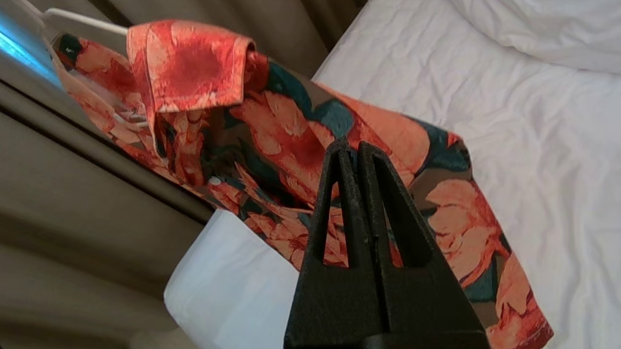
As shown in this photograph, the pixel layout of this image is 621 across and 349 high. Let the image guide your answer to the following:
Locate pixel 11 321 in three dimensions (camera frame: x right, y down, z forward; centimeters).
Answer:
(-97.2, 48.1, 126.0)

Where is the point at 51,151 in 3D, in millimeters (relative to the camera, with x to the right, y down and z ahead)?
(-802, -71, 1182)

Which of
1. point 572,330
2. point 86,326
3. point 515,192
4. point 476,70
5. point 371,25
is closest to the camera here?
point 572,330

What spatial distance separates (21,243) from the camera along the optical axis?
3.986 feet

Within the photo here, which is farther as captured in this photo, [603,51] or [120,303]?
[120,303]

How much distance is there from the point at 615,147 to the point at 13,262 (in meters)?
1.672

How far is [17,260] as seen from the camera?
4.001ft

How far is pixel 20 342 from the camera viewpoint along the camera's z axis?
130.3 centimetres

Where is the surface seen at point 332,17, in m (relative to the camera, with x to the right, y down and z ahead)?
(0.115, -0.803, 1.891)

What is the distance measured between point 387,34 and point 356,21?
14.4cm

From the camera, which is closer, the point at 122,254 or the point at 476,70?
the point at 476,70

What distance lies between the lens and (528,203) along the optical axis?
29.92 inches

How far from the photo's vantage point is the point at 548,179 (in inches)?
30.16

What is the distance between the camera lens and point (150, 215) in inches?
61.08

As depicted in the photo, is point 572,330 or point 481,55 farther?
point 481,55

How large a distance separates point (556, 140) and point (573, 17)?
0.278 metres

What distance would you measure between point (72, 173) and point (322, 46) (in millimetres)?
1188

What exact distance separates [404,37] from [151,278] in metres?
1.408

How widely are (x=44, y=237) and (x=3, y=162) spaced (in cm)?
29.4

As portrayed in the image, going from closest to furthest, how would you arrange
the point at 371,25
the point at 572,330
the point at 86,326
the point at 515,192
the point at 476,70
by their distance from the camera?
1. the point at 572,330
2. the point at 515,192
3. the point at 476,70
4. the point at 371,25
5. the point at 86,326

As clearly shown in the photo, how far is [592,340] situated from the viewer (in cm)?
61.3

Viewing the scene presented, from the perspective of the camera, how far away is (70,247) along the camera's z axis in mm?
1339

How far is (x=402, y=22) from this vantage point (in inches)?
45.89
